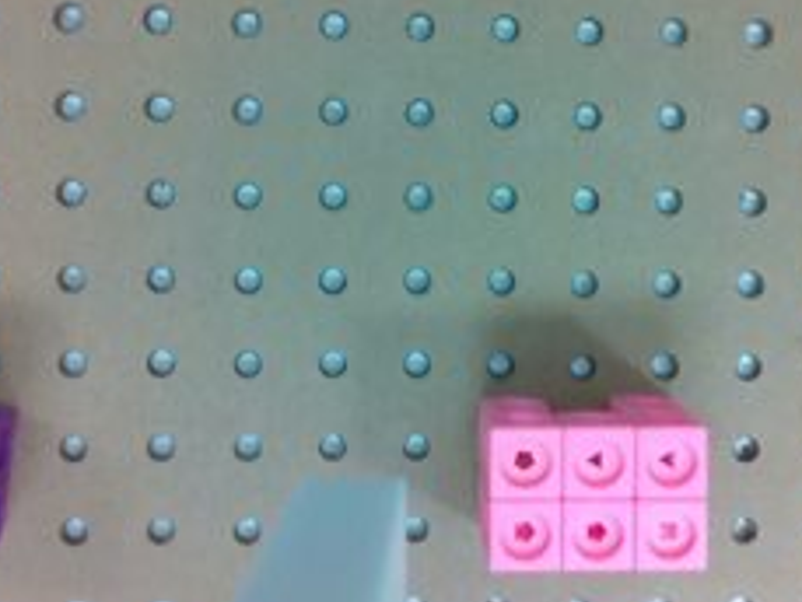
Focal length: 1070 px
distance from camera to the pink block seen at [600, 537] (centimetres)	27.7
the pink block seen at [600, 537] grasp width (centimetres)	1.7
